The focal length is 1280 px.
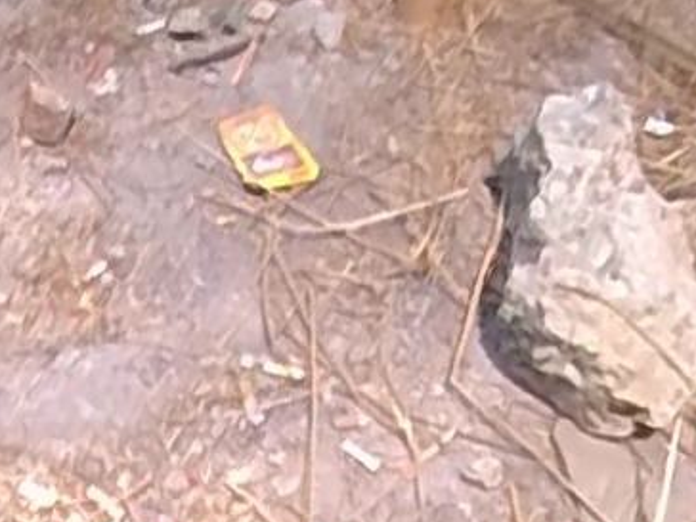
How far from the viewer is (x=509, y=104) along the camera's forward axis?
1246 mm

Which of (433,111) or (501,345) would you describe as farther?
(433,111)

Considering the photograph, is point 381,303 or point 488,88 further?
point 488,88

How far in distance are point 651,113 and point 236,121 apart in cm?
38.9

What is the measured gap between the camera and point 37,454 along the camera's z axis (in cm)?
94.9

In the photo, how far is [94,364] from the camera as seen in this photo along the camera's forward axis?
39.24 inches

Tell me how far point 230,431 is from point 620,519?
11.65 inches

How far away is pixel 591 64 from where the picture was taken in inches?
50.76

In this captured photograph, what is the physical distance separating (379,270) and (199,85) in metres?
0.277

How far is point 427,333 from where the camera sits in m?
1.073

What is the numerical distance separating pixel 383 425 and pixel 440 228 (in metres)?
0.206

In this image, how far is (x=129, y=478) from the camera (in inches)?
37.07

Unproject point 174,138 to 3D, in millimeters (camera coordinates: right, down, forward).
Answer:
(-158, -112, 1166)

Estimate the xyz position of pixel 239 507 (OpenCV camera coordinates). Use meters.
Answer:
(-0.079, 0.180, 0.931)

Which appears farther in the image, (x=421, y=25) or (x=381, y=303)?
(x=421, y=25)

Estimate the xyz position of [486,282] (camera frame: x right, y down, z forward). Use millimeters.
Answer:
(117, 18, 1108)

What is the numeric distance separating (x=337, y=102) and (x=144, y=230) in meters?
0.233

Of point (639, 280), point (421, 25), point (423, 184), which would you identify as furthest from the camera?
point (421, 25)

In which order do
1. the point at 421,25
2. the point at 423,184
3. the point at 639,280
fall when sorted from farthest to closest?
the point at 421,25 → the point at 423,184 → the point at 639,280

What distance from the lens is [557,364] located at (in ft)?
3.282

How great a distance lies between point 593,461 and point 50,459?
411 mm

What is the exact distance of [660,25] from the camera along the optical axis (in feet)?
4.481

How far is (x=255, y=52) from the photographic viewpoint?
1262 mm
